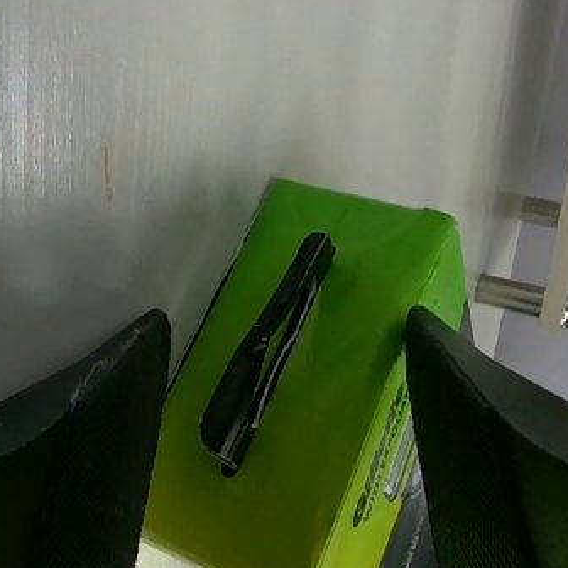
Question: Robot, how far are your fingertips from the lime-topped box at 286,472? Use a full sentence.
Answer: Measured from the fingertips, the lime-topped box at 286,472 is 0.03 m away.

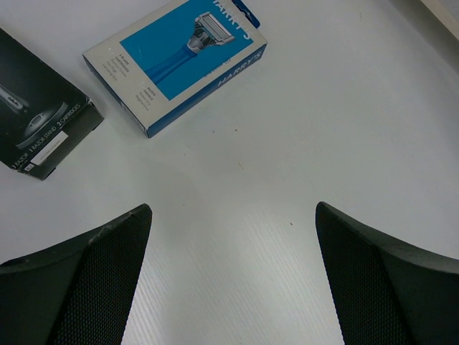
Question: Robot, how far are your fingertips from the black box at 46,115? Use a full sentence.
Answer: Measured from the fingertips, the black box at 46,115 is 0.23 m away.

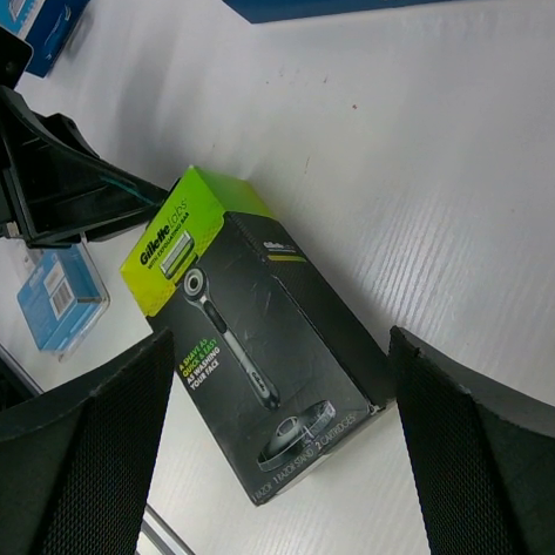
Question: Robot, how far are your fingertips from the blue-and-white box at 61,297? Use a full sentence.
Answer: Measured from the fingertips, the blue-and-white box at 61,297 is 0.33 m away.

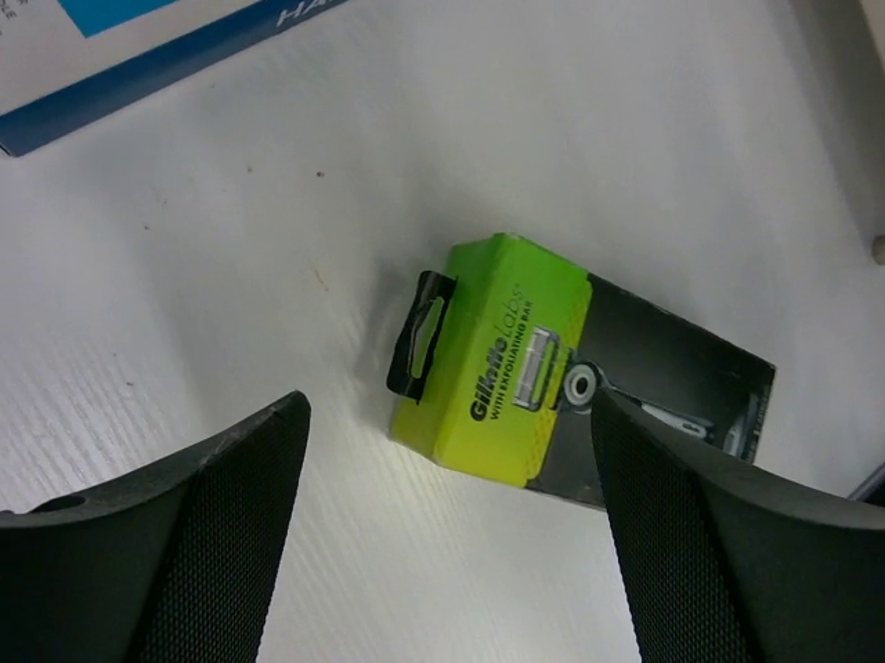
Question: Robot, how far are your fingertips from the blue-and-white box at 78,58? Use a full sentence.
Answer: Measured from the fingertips, the blue-and-white box at 78,58 is 0.16 m away.

